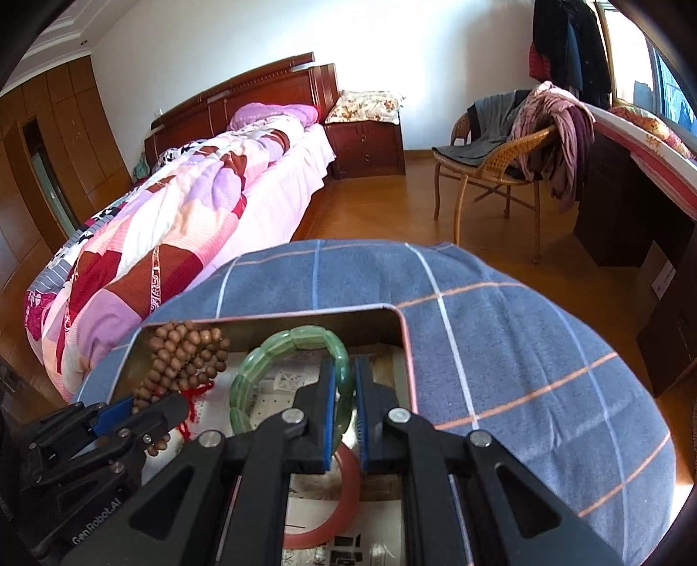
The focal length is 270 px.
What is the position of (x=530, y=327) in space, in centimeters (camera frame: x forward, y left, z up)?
(14.8, -13.0, -2.1)

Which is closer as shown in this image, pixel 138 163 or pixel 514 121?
pixel 514 121

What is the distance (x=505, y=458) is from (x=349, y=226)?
1439mm

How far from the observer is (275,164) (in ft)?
3.50

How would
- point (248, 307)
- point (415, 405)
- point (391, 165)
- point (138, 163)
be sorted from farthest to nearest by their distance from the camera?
1. point (138, 163)
2. point (391, 165)
3. point (248, 307)
4. point (415, 405)

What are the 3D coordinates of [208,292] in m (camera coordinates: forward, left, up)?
(0.237, 0.127, 0.005)

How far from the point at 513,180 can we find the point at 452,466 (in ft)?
3.28

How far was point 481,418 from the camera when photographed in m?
0.12

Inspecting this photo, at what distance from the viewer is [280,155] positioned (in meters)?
1.12

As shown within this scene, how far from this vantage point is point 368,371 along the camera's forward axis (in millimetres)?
104

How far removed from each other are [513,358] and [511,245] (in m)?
1.19

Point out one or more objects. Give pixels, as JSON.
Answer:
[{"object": "pink bangle", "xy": [340, 514]}, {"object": "green bangle", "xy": [288, 375]}]

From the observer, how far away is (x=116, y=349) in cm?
21.0

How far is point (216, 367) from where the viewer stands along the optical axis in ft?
0.53

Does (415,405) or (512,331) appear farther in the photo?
(512,331)

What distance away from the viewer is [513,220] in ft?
3.90

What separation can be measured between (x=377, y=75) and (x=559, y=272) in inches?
73.44

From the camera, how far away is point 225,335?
168mm
